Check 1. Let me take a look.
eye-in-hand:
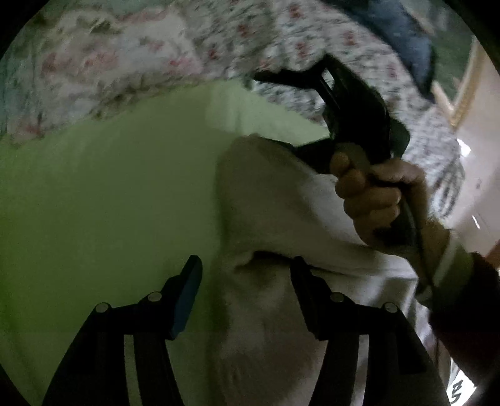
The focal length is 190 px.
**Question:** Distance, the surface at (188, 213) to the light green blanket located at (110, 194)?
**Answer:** approx. 3.2 inches

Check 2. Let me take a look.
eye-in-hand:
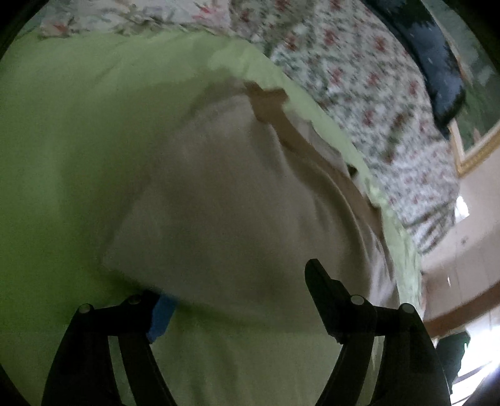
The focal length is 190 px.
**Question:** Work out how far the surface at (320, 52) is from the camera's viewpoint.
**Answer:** approx. 12.7 inches

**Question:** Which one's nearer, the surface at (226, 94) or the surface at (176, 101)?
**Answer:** the surface at (176, 101)

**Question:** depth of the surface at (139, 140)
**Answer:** approx. 5.0 inches

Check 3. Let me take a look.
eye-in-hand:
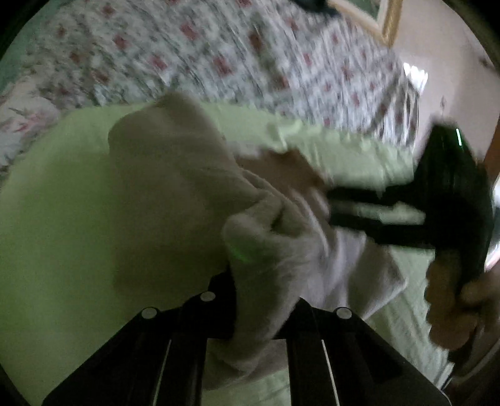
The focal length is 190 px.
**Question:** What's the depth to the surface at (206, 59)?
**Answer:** approx. 12.9 inches

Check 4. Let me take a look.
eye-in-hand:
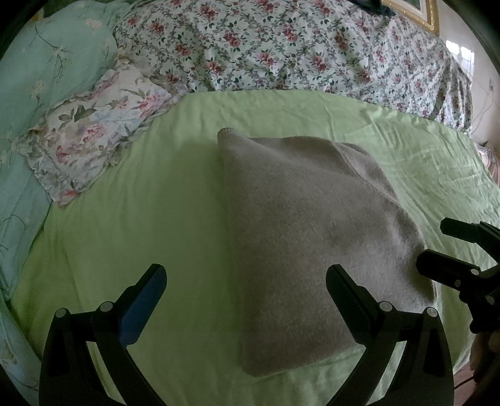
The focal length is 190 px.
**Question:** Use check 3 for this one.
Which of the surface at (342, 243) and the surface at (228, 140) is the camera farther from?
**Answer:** the surface at (228, 140)

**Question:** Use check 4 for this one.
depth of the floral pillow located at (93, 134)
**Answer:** approx. 11.8 inches

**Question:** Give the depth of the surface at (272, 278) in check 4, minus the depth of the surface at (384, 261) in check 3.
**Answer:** -2.5 inches

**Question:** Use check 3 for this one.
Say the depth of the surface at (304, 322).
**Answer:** approx. 2.5 inches

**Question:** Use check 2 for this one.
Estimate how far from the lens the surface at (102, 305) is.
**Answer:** approx. 3.0 inches

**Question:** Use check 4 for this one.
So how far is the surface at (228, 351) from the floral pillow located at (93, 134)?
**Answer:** approx. 18.1 inches

